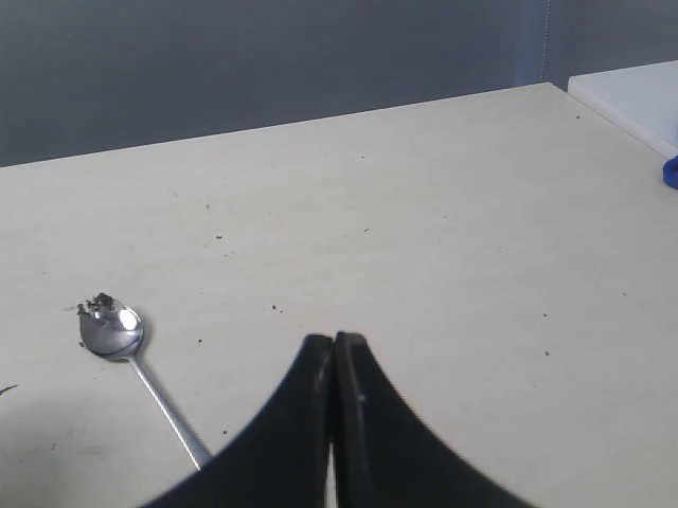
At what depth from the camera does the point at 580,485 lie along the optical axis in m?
0.26

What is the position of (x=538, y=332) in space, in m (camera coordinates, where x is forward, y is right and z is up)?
(0.343, 0.131, -0.065)

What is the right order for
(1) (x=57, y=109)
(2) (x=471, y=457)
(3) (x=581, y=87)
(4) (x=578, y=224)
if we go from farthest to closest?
1. (1) (x=57, y=109)
2. (3) (x=581, y=87)
3. (4) (x=578, y=224)
4. (2) (x=471, y=457)

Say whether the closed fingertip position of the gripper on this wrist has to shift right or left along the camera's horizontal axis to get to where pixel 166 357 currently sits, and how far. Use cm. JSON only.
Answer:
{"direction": "left", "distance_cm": 11.6}

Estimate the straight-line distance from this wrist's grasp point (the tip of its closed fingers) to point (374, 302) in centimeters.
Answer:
26.3

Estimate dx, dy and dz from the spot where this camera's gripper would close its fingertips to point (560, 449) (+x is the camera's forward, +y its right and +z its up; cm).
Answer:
(15.9, 11.9, -8.3)

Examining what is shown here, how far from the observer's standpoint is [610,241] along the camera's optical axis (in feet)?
1.34

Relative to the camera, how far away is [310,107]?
3.090 feet

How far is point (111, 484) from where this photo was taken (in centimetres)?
28.8

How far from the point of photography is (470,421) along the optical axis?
0.30 meters

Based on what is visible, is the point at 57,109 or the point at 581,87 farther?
the point at 57,109

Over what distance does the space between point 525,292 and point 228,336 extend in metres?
0.21

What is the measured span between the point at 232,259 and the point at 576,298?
0.27m

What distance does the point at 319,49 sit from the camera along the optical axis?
0.89 metres

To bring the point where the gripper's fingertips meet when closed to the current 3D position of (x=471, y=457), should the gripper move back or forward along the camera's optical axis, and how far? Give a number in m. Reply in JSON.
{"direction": "forward", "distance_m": 0.160}

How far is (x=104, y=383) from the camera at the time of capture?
1.134ft

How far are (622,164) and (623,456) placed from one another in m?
0.31

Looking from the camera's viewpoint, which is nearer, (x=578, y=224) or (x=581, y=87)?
(x=578, y=224)

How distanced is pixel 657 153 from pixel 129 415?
1.656 ft

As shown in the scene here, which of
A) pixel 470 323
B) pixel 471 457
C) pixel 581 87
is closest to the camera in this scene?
pixel 471 457

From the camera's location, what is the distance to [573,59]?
955 mm

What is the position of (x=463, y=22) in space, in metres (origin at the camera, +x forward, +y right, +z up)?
(0.901, 0.215, 0.361)

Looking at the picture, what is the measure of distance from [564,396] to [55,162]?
23.28 inches

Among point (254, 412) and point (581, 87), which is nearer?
point (254, 412)

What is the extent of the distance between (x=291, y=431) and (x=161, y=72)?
35.07 inches

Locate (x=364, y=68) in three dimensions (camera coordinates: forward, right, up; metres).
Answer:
(0.919, 0.048, 0.289)

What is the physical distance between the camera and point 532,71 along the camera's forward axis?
3.165ft
